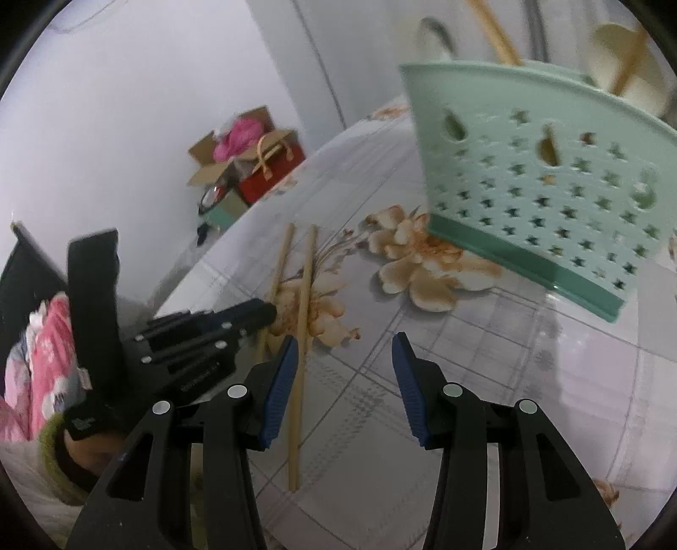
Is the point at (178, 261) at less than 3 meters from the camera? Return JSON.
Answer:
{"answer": true}
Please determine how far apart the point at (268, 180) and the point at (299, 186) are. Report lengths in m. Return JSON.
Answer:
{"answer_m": 0.805}
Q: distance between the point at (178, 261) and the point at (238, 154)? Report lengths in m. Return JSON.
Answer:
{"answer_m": 0.696}
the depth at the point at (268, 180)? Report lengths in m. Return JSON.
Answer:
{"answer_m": 1.028}
